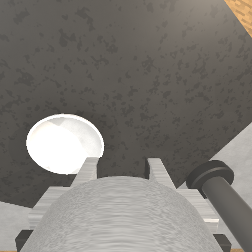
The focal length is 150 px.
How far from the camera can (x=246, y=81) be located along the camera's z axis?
0.744ft

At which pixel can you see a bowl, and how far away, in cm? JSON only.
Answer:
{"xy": [64, 143], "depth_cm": 22.1}

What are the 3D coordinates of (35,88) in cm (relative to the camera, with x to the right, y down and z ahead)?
(-11.0, -4.5, 18.2)

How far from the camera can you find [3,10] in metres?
0.143

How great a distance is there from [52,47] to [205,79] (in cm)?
19.7

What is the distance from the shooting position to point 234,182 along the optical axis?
1.155ft

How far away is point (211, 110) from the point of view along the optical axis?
0.242 metres

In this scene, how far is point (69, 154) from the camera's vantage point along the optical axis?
0.750ft

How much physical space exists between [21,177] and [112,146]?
0.511 feet

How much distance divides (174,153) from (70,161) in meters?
0.175

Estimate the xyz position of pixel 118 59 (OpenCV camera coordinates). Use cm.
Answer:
(-0.9, -7.8, 18.2)

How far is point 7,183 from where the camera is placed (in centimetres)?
24.6

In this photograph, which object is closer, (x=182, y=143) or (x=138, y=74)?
(x=138, y=74)

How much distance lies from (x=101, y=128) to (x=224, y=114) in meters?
0.196

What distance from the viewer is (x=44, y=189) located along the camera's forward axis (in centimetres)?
26.6

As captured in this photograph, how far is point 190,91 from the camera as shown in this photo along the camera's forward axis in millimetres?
219
